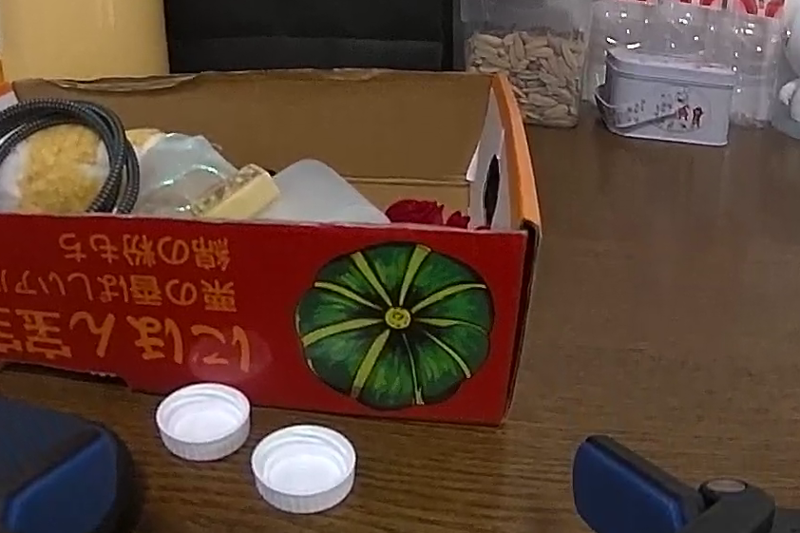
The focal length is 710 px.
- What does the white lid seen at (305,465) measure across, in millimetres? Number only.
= 29
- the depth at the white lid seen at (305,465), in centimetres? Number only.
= 19.9
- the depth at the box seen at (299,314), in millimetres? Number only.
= 213
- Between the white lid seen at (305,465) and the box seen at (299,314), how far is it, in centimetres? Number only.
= 4.5
